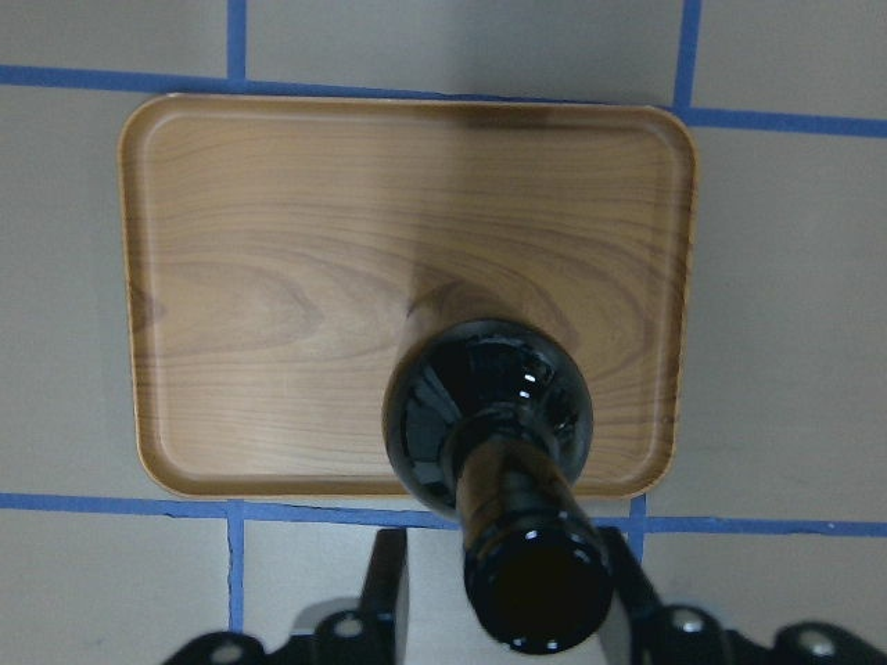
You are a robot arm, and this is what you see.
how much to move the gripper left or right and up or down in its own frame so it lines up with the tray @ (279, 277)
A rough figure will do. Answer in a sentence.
It's 11 cm left and 7 cm up in the gripper's frame.
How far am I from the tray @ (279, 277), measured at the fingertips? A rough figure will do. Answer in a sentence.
I estimate 24 cm.
